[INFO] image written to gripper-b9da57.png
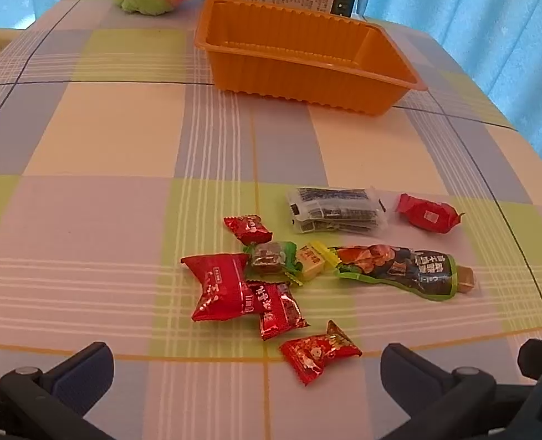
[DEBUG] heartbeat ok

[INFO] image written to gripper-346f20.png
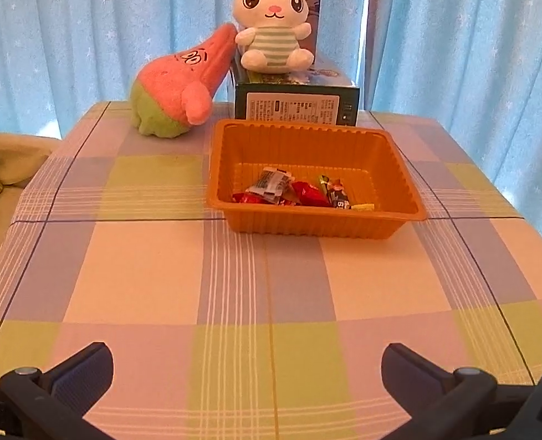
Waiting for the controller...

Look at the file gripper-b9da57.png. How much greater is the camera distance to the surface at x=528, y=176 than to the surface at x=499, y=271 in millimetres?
137
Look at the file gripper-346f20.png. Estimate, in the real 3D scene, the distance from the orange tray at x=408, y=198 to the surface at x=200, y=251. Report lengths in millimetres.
276
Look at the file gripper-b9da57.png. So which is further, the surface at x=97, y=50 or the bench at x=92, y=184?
surface at x=97, y=50
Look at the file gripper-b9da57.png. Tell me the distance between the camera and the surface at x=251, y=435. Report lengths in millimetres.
229
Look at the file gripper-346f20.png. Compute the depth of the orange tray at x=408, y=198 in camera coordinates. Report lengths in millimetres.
526
